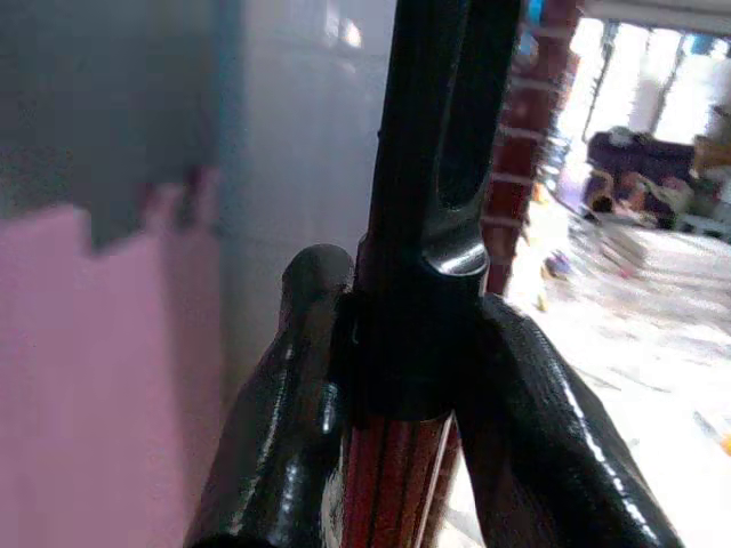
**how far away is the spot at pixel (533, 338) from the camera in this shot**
7.2 cm

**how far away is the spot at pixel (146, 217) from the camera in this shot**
33.8 cm

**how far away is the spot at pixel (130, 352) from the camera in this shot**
33.9 cm

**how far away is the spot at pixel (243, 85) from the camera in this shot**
50.8 cm

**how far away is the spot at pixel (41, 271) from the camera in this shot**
23.9 cm

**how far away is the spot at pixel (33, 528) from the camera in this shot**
25.9 cm

